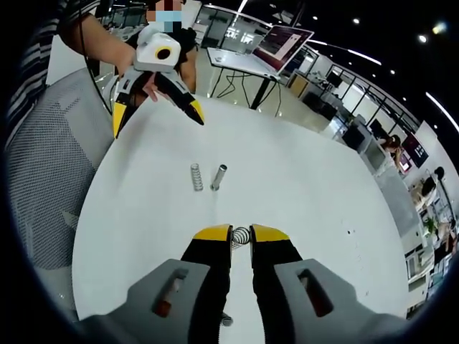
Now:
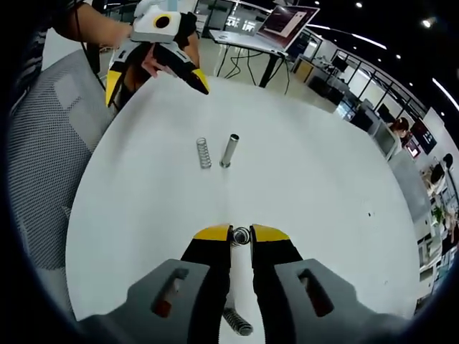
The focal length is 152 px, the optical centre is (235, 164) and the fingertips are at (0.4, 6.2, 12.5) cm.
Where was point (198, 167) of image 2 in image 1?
[192, 189]
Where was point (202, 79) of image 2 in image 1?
[199, 111]
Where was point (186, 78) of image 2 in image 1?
[184, 108]
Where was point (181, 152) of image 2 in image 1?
[177, 175]
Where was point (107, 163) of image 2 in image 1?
[110, 182]
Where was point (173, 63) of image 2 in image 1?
[173, 93]
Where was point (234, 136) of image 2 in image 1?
[223, 166]
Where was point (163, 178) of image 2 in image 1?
[162, 198]
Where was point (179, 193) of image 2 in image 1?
[175, 210]
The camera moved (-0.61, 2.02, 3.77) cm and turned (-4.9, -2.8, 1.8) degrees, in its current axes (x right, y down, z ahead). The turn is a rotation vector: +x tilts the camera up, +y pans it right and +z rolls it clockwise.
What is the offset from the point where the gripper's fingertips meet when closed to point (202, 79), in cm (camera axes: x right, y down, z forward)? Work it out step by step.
Same point in image 1: (199, 111)
Lens distortion: too large to triangulate
Depth by eye: about 21.1 cm
Right of the camera: about -5.3 cm
Down from the camera: about -13.6 cm
Offset = (right, down, depth) - fingertips = (-5.3, -13.6, 21.1) - (0.4, 6.2, 12.5) = (-5.7, -19.8, 8.6) cm
Between the fingers? no
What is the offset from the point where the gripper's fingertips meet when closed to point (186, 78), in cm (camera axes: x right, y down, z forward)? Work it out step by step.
Same point in image 1: (184, 108)
Lens distortion: too large to triangulate
Depth by eye: about 20.7 cm
Right of the camera: about -8.0 cm
Down from the camera: about -13.8 cm
Offset = (right, down, depth) - fingertips = (-8.0, -13.8, 20.7) - (0.4, 6.2, 12.5) = (-8.4, -20.0, 8.2) cm
Between the fingers? no
